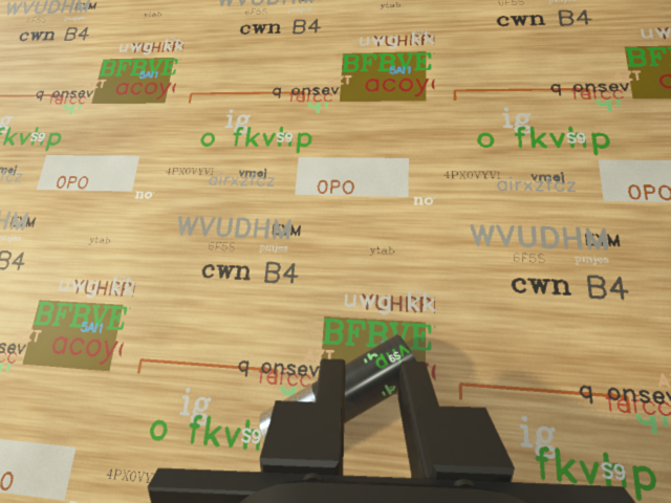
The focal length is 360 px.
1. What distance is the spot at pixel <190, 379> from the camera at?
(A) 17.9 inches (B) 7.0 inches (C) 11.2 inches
B
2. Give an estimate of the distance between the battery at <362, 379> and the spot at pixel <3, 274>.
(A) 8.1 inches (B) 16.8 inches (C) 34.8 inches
A
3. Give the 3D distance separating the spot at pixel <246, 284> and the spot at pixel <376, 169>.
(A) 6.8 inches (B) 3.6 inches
B
